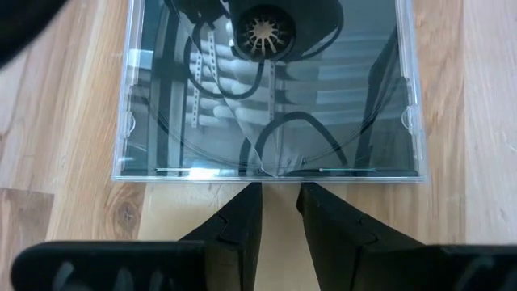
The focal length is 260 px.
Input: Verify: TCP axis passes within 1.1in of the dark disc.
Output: No.
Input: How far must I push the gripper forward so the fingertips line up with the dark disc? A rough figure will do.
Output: 1in ahead.
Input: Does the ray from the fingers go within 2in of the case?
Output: Yes.
